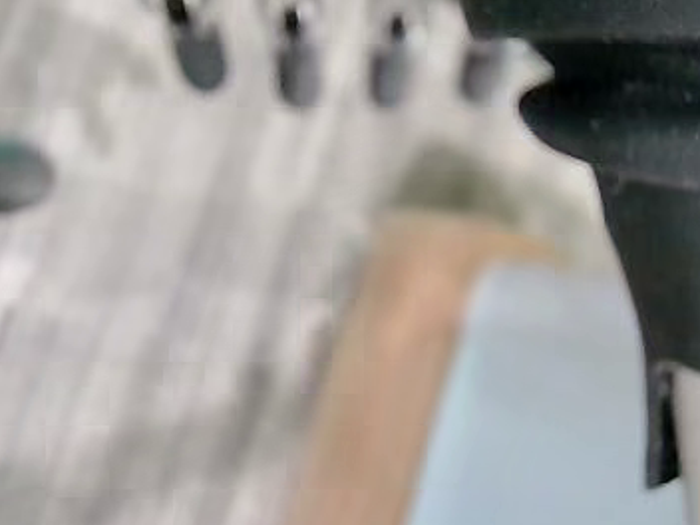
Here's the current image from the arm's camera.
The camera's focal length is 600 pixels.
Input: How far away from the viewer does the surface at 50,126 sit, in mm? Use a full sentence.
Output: Measured from the camera, the surface at 50,126 is 516 mm away.
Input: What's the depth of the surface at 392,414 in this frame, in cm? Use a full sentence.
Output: Looking through the camera, the surface at 392,414 is about 57.4 cm away.
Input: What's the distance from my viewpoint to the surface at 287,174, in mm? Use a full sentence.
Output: The surface at 287,174 sits 639 mm from the camera.
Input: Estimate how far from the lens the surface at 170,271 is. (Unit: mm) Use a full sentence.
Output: The distance from the camera to the surface at 170,271 is 586 mm.
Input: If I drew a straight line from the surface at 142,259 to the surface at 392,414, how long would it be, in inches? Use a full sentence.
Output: The surface at 142,259 and the surface at 392,414 sit about 11.0 in from each other.
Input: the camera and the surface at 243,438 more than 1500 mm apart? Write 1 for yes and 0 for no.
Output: 0
